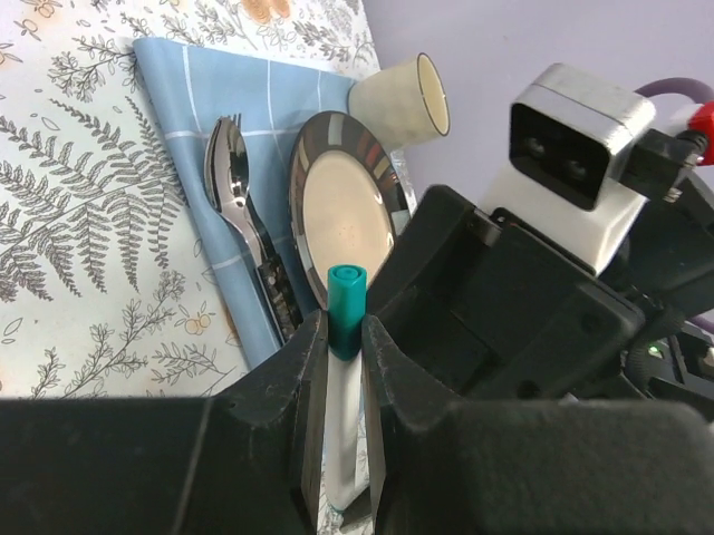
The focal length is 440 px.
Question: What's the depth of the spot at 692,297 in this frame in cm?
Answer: 20.7 centimeters

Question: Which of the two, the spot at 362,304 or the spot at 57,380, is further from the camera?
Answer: The spot at 57,380

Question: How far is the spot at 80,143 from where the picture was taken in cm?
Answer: 22.0 centimeters

